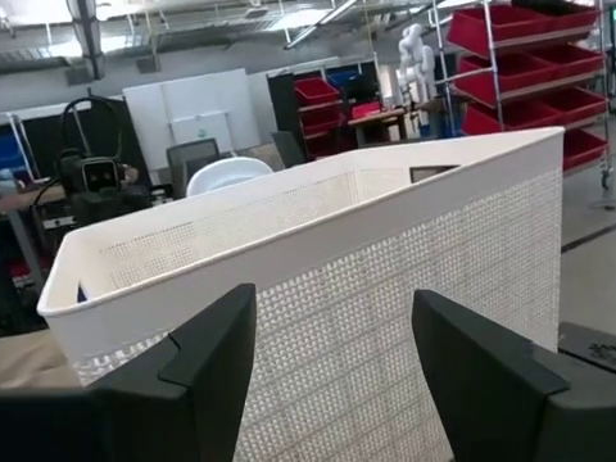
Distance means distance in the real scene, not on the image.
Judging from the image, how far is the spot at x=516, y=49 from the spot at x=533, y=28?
19 cm
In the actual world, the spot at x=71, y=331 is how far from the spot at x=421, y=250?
19 cm
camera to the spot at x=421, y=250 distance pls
26 cm
